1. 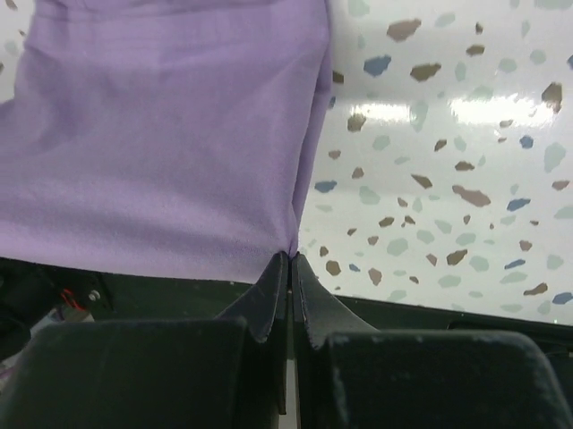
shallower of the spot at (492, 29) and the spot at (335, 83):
the spot at (492, 29)
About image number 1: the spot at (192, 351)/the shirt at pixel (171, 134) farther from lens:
the shirt at pixel (171, 134)
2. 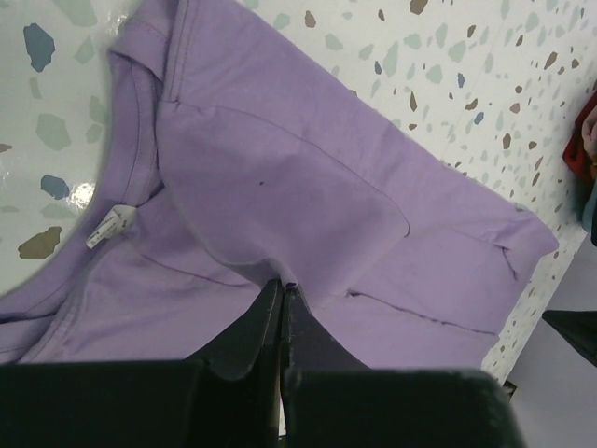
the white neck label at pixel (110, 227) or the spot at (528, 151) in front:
the white neck label at pixel (110, 227)
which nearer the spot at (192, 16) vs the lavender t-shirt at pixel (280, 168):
the spot at (192, 16)
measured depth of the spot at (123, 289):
0.24 m
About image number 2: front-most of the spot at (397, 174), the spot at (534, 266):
the spot at (397, 174)
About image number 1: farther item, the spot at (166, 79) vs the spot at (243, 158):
the spot at (166, 79)
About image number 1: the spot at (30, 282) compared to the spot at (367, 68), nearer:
the spot at (367, 68)
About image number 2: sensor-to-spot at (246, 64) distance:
0.23 m
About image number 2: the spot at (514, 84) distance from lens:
0.40 m
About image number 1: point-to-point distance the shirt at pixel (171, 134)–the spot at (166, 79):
0.05 m
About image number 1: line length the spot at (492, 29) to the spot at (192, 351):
0.26 m
